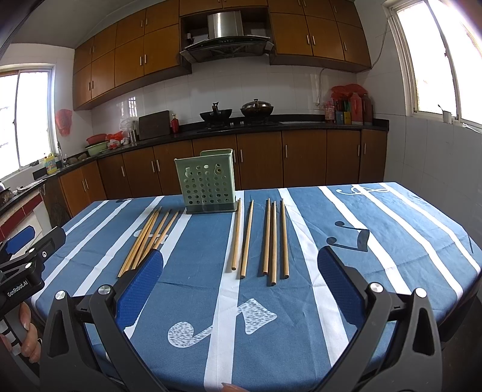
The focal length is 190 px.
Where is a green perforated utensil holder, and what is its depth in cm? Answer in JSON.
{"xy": [206, 176], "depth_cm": 42.1}
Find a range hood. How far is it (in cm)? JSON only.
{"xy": [226, 41], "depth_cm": 124.9}
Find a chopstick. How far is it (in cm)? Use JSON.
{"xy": [251, 204], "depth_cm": 47.4}
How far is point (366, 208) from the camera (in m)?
0.403
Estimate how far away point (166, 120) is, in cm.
191.1
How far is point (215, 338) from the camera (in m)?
0.170
